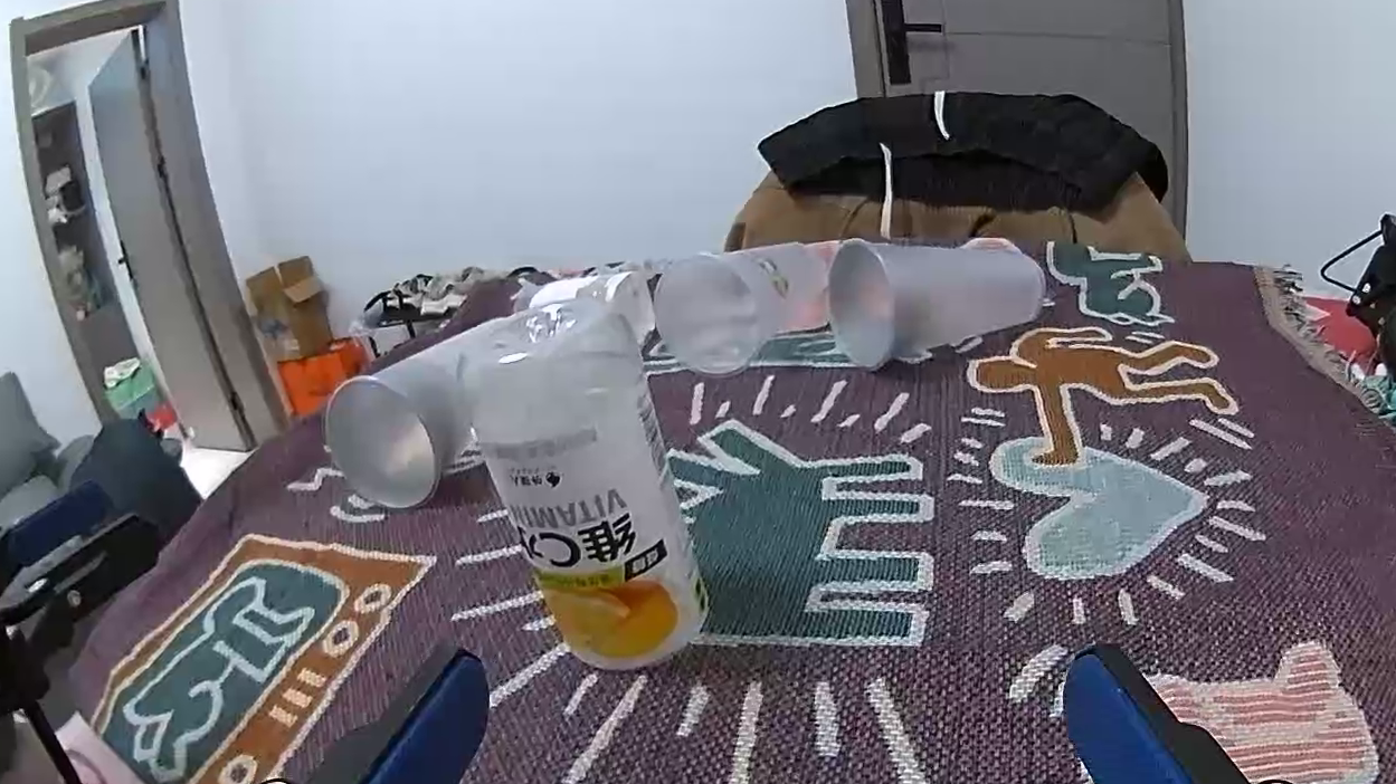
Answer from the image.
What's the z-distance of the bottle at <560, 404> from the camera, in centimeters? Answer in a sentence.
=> Seen from the camera, the bottle at <560, 404> lies at a depth of 20.0 cm.
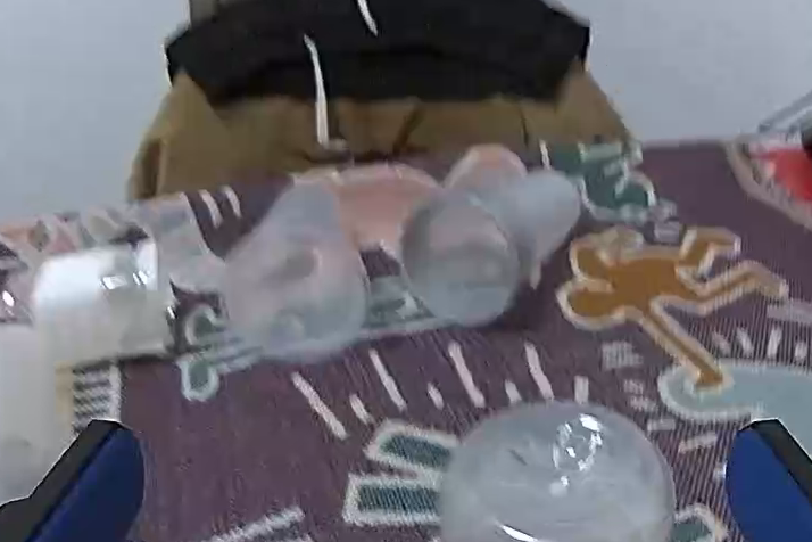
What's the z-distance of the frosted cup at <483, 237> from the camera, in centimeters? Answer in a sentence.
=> Seen from the camera, the frosted cup at <483, 237> lies at a depth of 42.5 cm.
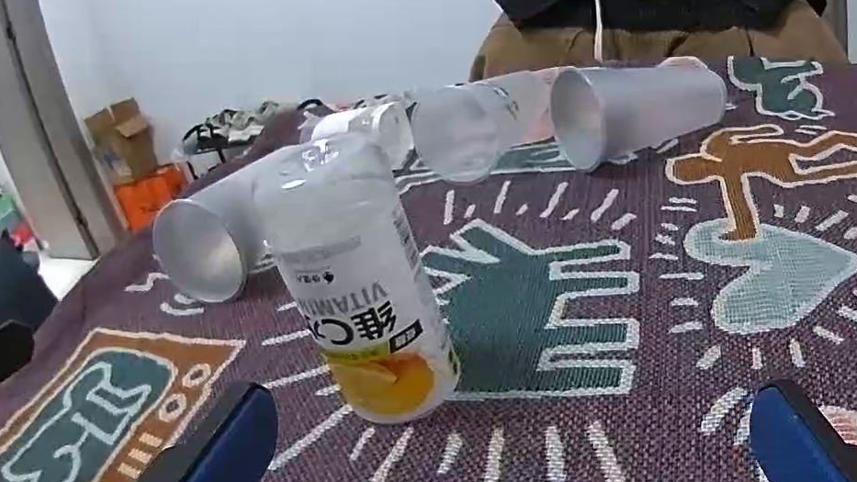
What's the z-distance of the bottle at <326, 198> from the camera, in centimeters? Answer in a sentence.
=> Seen from the camera, the bottle at <326, 198> lies at a depth of 21.1 cm.
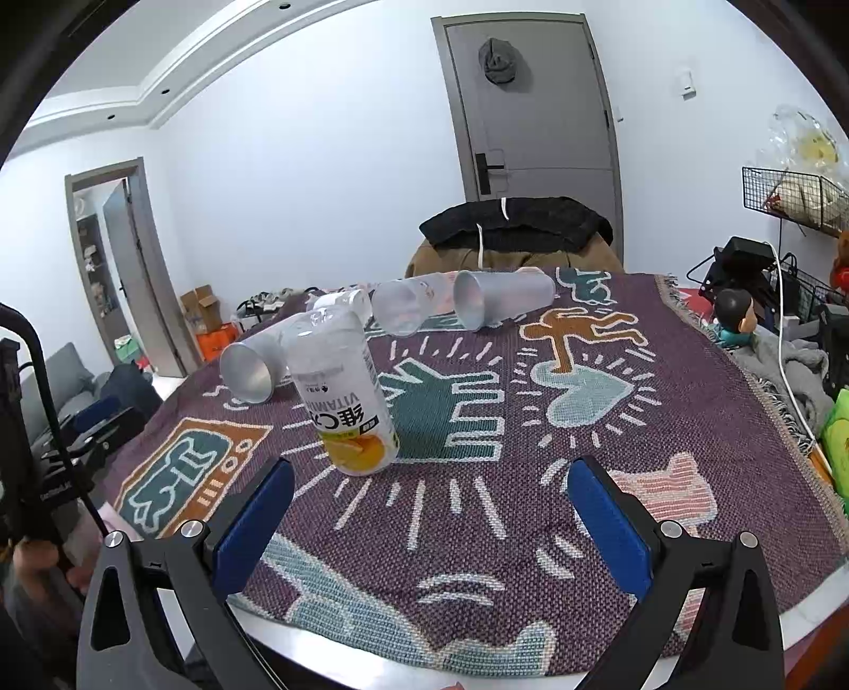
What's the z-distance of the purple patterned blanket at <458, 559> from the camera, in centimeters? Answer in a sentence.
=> Seen from the camera, the purple patterned blanket at <458, 559> lies at a depth of 18.1 cm.
